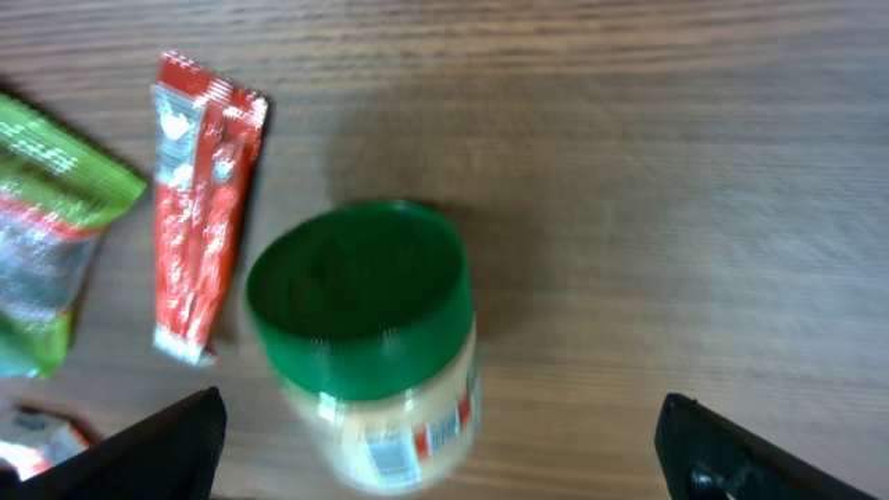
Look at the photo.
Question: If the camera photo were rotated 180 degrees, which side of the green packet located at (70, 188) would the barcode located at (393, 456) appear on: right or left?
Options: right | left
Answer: left

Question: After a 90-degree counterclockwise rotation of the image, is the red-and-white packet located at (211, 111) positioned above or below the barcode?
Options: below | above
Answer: below

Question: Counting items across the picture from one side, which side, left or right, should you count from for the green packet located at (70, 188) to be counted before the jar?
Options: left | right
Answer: left

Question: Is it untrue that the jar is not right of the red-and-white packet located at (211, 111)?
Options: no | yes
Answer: yes

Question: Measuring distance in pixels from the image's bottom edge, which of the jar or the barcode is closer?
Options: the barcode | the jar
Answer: the barcode

